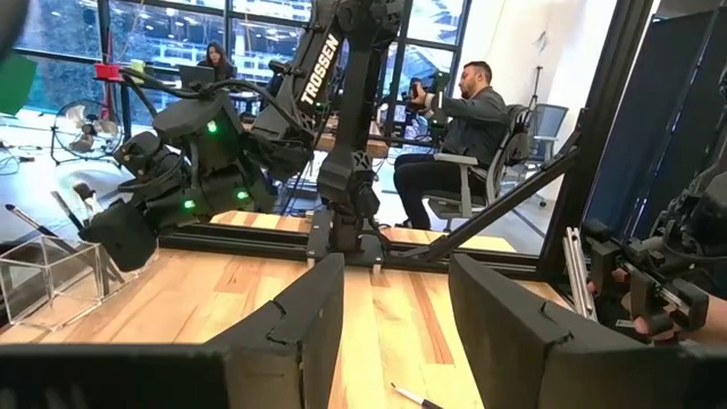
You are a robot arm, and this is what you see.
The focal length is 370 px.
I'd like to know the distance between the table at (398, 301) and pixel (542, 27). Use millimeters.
Estimated: 4161 millimeters.
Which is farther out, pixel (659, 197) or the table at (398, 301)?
Pixel (659, 197) is further.
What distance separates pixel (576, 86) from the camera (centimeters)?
About 359.6 centimeters.
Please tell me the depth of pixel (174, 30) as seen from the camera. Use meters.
I'd say 3.875 meters.
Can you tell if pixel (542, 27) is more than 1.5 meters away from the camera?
Yep
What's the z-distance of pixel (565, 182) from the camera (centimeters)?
Its depth is about 59.4 centimeters.
